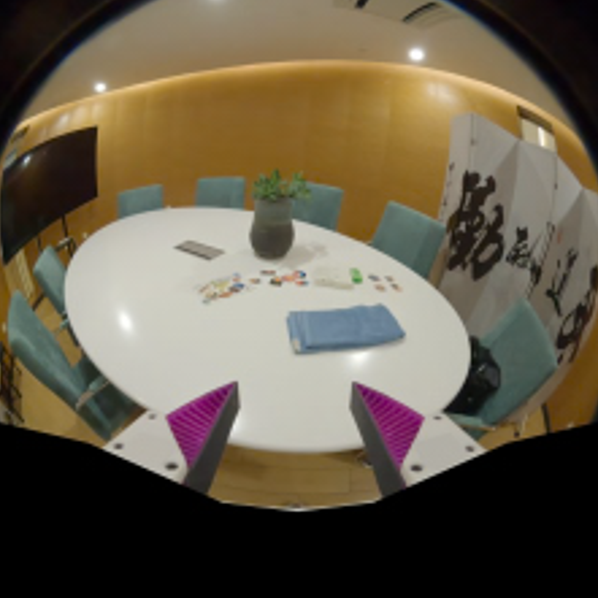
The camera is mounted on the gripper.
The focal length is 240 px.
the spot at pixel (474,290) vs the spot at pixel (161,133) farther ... the spot at pixel (161,133)
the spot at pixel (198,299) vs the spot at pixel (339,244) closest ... the spot at pixel (198,299)
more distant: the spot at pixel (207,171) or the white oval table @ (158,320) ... the spot at pixel (207,171)
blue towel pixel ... (345,328)
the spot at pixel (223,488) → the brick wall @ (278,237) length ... no brick wall in view
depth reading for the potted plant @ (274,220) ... 95.8 cm
